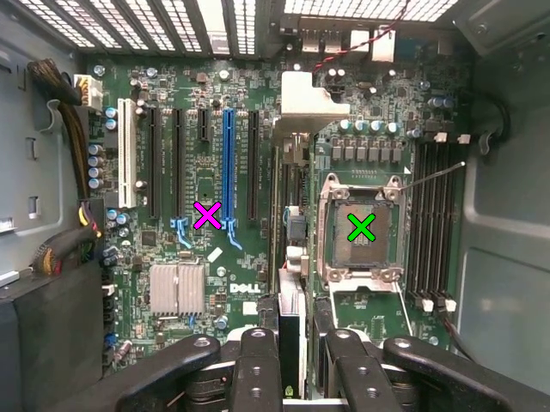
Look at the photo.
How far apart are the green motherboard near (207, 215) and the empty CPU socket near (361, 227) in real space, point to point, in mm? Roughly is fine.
~133 mm.
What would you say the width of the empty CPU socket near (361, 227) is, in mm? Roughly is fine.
~49 mm.
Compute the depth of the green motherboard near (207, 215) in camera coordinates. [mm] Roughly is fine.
~287 mm.
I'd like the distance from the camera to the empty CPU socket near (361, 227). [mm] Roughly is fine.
~294 mm.
